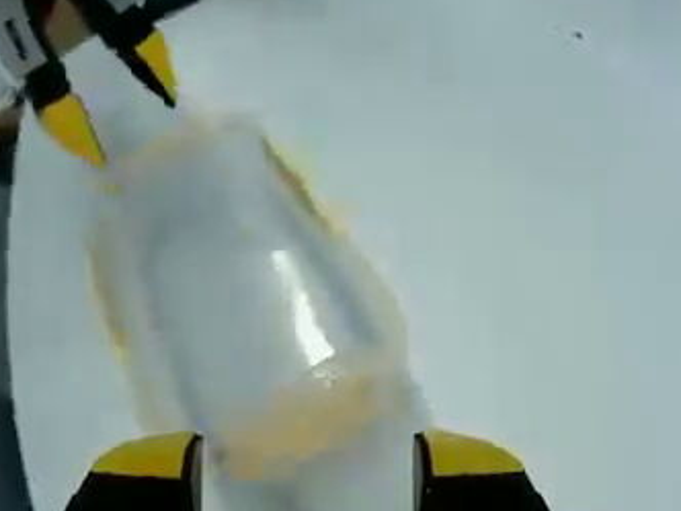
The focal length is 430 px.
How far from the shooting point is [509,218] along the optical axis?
25.9cm

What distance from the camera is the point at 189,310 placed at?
0.258m

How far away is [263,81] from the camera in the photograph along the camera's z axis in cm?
37.7

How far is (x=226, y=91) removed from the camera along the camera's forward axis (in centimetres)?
37.9

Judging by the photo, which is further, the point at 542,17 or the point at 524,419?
the point at 542,17

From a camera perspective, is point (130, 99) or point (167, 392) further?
point (130, 99)

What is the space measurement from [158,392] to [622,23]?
57.5 centimetres

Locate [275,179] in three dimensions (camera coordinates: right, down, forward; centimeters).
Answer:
(-4.6, -5.4, 30.5)

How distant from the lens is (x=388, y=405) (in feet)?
0.693

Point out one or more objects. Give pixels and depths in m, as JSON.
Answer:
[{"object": "container", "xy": [232, 300], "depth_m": 0.257}]

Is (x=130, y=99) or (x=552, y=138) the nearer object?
(x=552, y=138)

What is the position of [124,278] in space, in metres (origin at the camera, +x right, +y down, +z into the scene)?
(-0.151, 0.017, 0.278)

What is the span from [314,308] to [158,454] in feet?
0.528

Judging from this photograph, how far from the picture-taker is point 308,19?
1.430 feet

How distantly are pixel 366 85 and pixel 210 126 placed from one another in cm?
13.9

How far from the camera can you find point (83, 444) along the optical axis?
0.216 meters

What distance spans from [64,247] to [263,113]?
0.203m

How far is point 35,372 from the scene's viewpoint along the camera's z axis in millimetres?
246
